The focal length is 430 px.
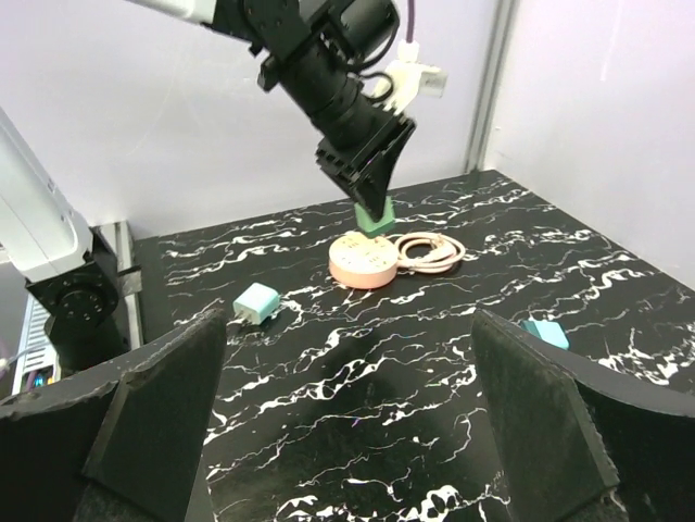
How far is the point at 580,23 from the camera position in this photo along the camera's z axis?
0.671 m

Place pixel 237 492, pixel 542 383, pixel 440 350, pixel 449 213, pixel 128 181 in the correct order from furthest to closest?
pixel 449 213 > pixel 128 181 > pixel 440 350 > pixel 237 492 > pixel 542 383

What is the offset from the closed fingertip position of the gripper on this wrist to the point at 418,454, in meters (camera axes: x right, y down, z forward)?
(0.066, 0.162, 0.260)

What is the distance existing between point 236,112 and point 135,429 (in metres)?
0.687

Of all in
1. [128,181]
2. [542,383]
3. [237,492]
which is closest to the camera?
[542,383]

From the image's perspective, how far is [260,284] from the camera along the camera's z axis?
561mm

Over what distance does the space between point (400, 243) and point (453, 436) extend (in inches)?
13.27

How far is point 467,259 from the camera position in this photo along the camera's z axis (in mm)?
664

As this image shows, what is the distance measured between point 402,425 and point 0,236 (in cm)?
40.1

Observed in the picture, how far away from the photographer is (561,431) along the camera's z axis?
0.275 ft

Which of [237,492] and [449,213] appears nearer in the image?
[237,492]

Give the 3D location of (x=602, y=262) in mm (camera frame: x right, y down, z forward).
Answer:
(398, -5, 671)

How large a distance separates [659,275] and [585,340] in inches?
8.93

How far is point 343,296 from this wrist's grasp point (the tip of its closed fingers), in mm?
438

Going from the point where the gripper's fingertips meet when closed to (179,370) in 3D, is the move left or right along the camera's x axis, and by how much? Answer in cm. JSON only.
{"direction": "left", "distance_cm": 4.3}

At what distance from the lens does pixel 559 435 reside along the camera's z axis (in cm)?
8.5

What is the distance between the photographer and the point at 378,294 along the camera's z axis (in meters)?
0.593

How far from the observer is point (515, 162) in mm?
878

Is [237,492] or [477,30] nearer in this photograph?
[237,492]

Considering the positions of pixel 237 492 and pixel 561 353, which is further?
pixel 237 492

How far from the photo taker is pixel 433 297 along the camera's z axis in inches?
23.32

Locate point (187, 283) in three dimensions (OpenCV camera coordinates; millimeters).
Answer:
(-232, 25, 600)

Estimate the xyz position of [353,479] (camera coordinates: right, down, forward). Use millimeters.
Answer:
(2, 196, 388)

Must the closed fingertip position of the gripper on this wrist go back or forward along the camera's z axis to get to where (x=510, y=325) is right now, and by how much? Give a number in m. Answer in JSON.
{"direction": "back", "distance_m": 0.026}

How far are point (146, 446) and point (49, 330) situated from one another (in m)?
0.399

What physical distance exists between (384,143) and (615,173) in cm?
46.5

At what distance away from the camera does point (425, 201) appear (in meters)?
0.809
